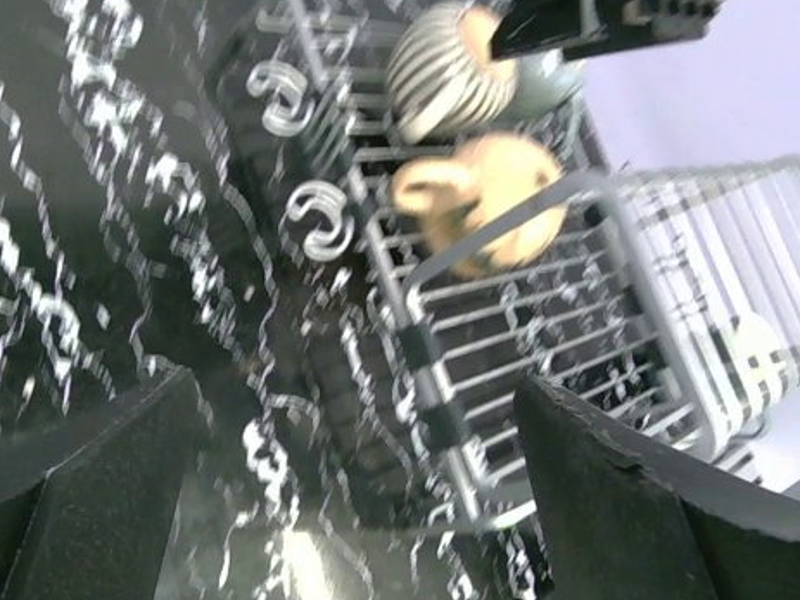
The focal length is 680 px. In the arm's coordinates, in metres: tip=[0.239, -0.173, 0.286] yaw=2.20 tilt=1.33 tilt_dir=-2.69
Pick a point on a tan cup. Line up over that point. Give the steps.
Tan cup: pixel (455, 194)
Going straight down, the gripper lands at: (56, 505)
Offset right in the picture ≈ 0.207 m
Offset up in the picture ≈ 0.220 m
Picture right, in the arm's axes = (cos(yaw), sin(yaw)) = (cos(2.20), sin(2.20)) = (-0.589, 0.808)
Picture up, in the arm's axes = (-sin(yaw), cos(yaw)) = (-0.808, -0.589)
Move = offset right * picture right + offset up * picture up = 0.207 * (-0.589, 0.808) + 0.220 * (-0.808, -0.589) = (-0.300, 0.038) m
Goal = tip + move = (0.239, -0.173) + (-0.300, 0.038) = (-0.061, -0.135) m
Length of the move = sqrt((-0.300)^2 + 0.038^2) = 0.302 m
Already lined up (within 0.02 m)? 0.302 >= 0.02, so no
